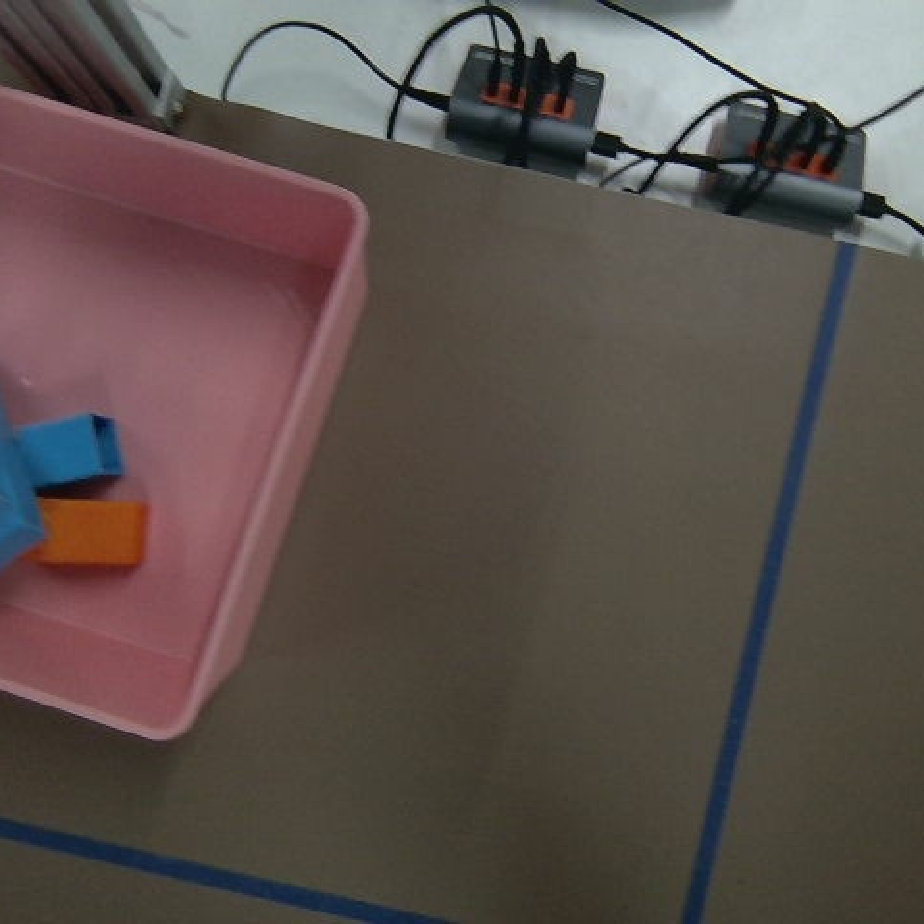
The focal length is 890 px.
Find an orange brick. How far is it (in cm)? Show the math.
Position in the image: (87, 530)
Endpoints: (86, 565), (89, 500)
Size in pixels = √((89 − 86)² + (565 − 500)²) = 65 px
Real size ≈ 3.2 cm
Depth = focal length × real size ÷ size in pixels = 890 × 3.2 ÷ 65 = 43.8 cm
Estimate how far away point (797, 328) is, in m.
0.480
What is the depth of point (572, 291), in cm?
48.0
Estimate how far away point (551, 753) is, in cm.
46.0
